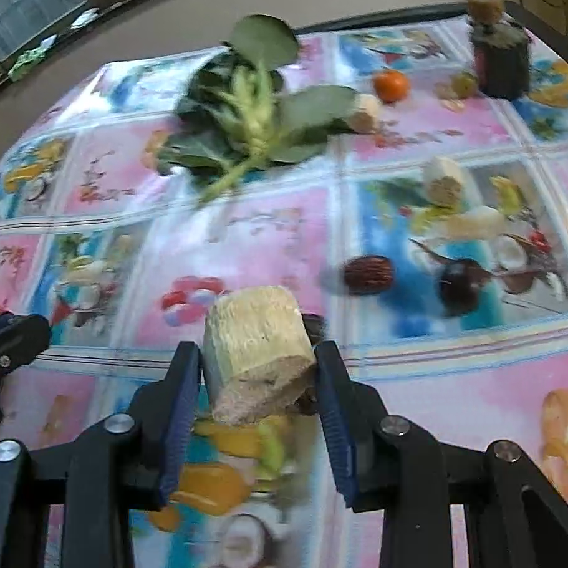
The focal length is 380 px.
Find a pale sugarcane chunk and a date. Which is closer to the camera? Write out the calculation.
Pale sugarcane chunk: pixel (259, 348), depth ≈ 10.2 cm
Date: pixel (368, 275), depth ≈ 18.3 cm
Compare the depths: 10.2 < 18.3
Closer: pale sugarcane chunk
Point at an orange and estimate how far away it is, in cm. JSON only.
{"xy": [391, 86], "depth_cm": 27.8}
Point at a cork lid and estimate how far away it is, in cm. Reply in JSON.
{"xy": [486, 8], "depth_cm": 20.3}
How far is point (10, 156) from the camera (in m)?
0.41
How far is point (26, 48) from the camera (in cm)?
114.5
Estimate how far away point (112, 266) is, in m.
0.28
